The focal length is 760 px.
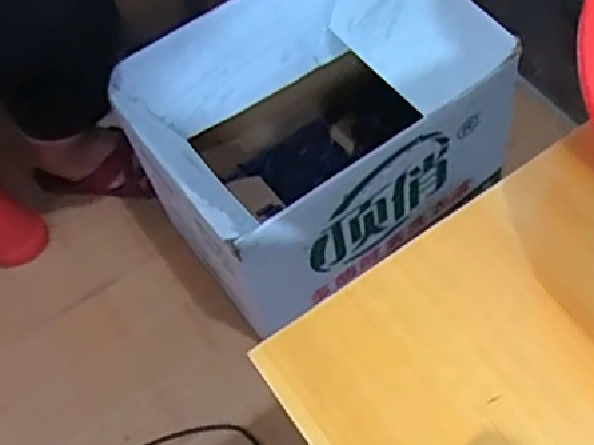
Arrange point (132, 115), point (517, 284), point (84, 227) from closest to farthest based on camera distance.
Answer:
point (517, 284), point (132, 115), point (84, 227)

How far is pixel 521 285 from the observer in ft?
1.374

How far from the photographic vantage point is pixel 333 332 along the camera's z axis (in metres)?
0.427

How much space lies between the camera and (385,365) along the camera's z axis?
412 mm

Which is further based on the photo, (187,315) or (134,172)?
(134,172)

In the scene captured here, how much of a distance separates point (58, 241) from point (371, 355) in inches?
29.13

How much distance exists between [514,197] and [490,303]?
0.070 m

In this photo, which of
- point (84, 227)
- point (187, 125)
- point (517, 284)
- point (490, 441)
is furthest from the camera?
point (84, 227)

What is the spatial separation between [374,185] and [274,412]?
0.308 meters

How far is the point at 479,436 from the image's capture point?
38.2 cm

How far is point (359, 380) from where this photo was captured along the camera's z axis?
0.411 m

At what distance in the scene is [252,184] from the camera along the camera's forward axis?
3.532ft

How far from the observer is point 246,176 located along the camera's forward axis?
3.594 feet

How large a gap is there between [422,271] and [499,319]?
0.051m

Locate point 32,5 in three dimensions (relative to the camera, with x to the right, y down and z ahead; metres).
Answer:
(-0.248, -0.207, 0.760)

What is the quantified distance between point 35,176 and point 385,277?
878mm

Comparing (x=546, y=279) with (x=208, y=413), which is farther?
(x=208, y=413)

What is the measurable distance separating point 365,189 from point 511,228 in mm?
363

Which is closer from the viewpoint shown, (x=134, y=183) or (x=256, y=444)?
(x=256, y=444)

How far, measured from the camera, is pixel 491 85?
0.817 meters

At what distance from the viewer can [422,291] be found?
42.5 centimetres

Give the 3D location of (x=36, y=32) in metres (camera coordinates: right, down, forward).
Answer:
(-0.253, -0.188, 0.787)

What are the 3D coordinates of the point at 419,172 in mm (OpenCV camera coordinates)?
(139, -56, 842)
